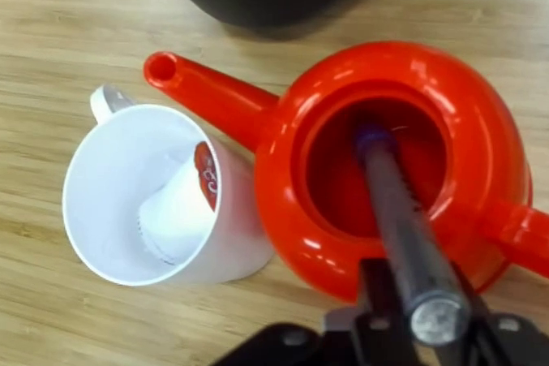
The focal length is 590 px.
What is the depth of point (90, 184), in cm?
24.5
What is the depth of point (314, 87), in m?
0.212
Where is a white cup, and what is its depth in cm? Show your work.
Position in the image: (181, 212)
Endpoints: (146, 284), (198, 125)
Size in the image = sqrt((198 - 146)^2 + (284 - 125)^2) = 167 px
True size ≈ 7.0 cm
Depth = focal length * true size / size in the image = 590 * 7.0 / 167 = 24.7 cm
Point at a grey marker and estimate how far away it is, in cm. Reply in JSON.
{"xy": [404, 229], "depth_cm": 16.4}
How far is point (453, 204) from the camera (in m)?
0.191
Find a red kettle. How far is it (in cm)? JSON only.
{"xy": [492, 119], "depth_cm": 19.4}
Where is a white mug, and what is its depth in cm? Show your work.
Position in the image: (244, 237)
Endpoints: (146, 285), (198, 125)
Size in the image = sqrt((198 - 146)^2 + (285 - 125)^2) = 168 px
True size ≈ 7.0 cm
Depth = focal length * true size / size in the image = 590 * 7.0 / 168 = 24.6 cm
